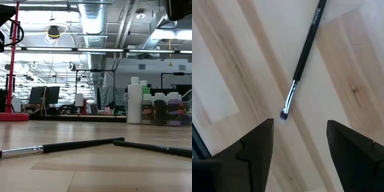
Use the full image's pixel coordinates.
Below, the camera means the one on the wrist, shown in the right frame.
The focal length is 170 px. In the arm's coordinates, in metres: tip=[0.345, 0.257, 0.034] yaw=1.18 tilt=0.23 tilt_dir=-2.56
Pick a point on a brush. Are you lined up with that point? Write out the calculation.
Brush: at (304, 58)
Where the gripper would land: (307, 106)
Error right in the picture ≈ -0.003 m
Error up in the picture ≈ 0.042 m
Picture right, in the arm's axes = (cos(yaw), sin(yaw)) = (cos(1.18), sin(1.18)) = (0.381, 0.925)
Picture up, in the arm's axes = (-sin(yaw), cos(yaw)) = (-0.925, 0.381)
Move = error right · picture right + error up · picture up = -0.003 · (0.381, 0.925) + 0.042 · (-0.925, 0.381) = (-0.040, 0.013) m
Target = tip + move = (0.345, 0.257) + (-0.040, 0.013) = (0.305, 0.270) m
Length of the move = √((-0.040)² + 0.013²) = 0.042 m
Lined up (within 0.02 m)? 0.042 ≥ 0.02, so no
